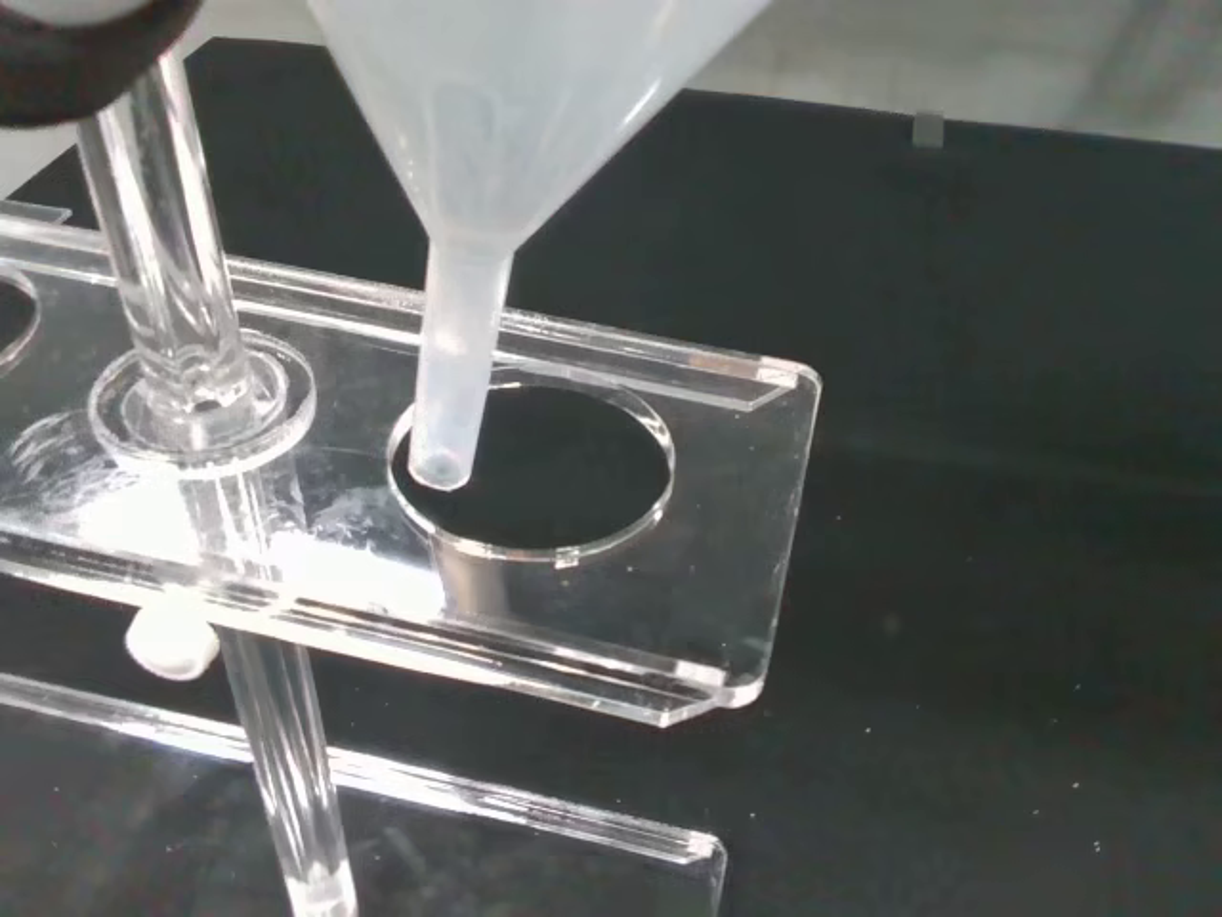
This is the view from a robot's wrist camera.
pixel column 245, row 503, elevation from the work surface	179 millimetres.
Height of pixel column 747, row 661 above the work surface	179 millimetres.
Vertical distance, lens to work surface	299 millimetres.
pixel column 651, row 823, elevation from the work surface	0 millimetres.
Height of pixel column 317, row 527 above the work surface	179 millimetres.
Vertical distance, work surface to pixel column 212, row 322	193 millimetres.
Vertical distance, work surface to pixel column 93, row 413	180 millimetres.
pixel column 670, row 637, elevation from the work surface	179 millimetres.
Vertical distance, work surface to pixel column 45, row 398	180 millimetres.
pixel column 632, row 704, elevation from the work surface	172 millimetres.
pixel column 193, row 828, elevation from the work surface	0 millimetres.
